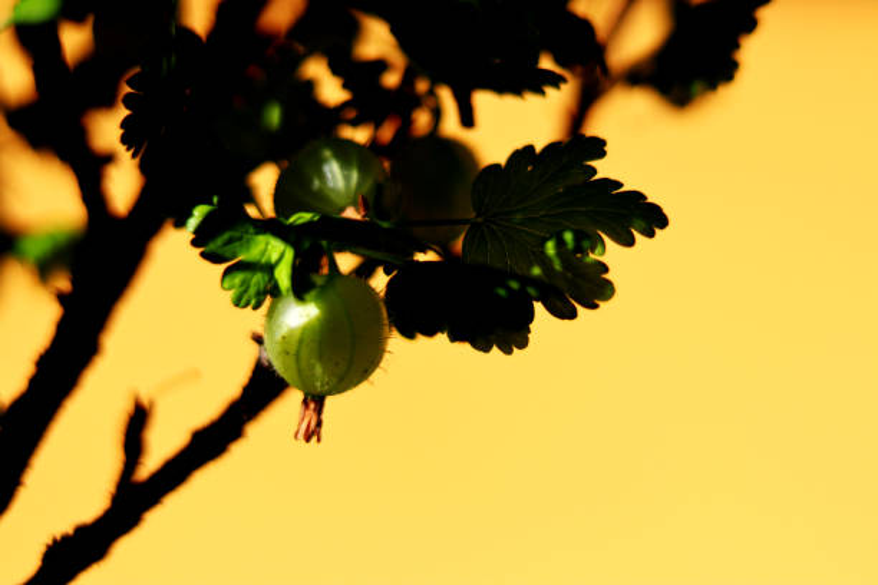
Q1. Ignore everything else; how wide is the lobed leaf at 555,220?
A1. About 1.1 inches.

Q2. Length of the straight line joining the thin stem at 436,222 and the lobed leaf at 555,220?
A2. About 0.7 inches.

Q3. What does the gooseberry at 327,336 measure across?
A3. About 0.6 inches.

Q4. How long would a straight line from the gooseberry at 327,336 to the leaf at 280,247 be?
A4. About 0.5 inches.

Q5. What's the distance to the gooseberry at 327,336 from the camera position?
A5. About 4.6 inches.

